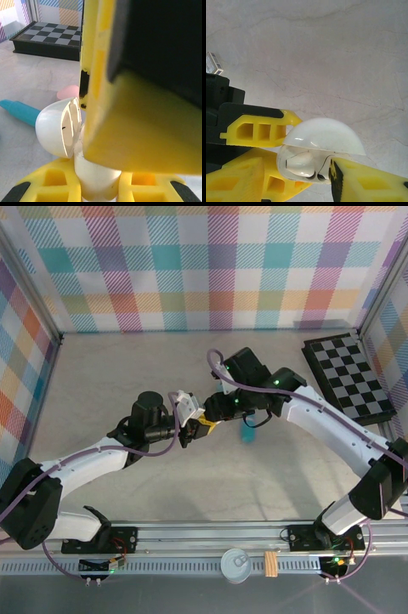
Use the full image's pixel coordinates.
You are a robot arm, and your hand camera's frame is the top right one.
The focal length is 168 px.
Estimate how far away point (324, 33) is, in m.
0.306
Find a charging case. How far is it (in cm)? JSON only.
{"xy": [322, 136], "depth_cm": 8.5}
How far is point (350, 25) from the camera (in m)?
0.287
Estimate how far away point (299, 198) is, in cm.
32.1
